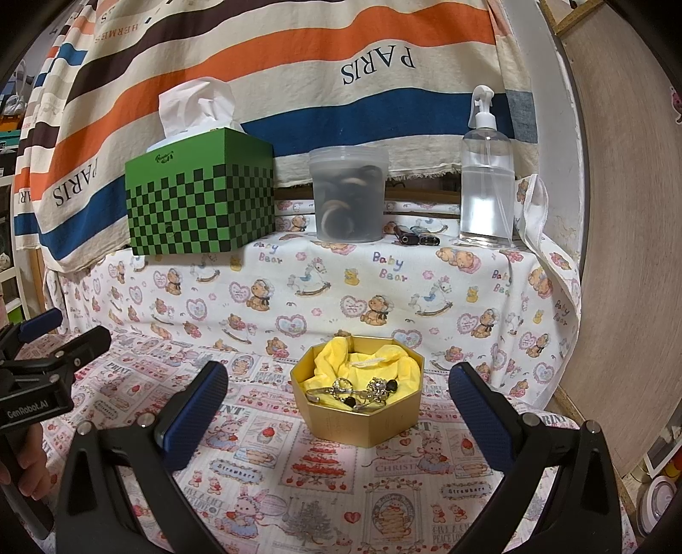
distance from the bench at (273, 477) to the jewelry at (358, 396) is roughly 104 millimetres
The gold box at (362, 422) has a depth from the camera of 174 millimetres.
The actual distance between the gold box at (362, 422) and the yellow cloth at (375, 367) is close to 84 millimetres.
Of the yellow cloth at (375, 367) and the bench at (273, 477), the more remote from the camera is the yellow cloth.
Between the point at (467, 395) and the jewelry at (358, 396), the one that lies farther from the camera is the jewelry at (358, 396).
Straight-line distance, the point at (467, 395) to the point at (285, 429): 174 millimetres.
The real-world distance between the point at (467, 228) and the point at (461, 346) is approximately 142 millimetres.
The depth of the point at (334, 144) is 324 millimetres.
